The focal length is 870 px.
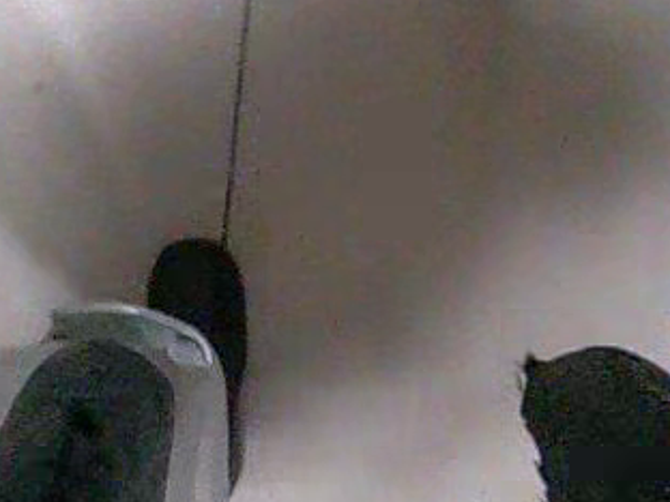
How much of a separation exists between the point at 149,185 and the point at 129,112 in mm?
48

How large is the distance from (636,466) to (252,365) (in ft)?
1.712

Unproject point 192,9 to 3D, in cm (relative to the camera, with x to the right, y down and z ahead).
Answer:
(-9.2, -15.3, 56.6)

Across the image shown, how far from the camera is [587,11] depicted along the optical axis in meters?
0.584

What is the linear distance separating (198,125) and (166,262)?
0.092 metres

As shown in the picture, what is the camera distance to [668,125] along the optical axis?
1.952ft

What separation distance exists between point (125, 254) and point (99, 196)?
4.1cm

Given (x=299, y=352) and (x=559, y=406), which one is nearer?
(x=559, y=406)

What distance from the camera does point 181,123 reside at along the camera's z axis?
1.873ft

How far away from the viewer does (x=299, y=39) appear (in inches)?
22.52

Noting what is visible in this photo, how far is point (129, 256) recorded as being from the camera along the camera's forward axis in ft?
1.889

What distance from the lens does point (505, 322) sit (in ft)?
1.950

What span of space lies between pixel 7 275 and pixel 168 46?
18.5 centimetres

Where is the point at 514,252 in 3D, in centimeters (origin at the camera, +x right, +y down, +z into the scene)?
(11.9, 0.2, 59.1)

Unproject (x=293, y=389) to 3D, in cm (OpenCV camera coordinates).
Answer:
(-2.9, 9.5, 59.1)

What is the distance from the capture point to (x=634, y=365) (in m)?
0.091

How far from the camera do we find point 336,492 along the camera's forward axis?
605 millimetres

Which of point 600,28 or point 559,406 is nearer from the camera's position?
point 559,406

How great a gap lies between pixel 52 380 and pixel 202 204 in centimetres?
49.7

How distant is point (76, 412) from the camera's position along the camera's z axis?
3.11 inches
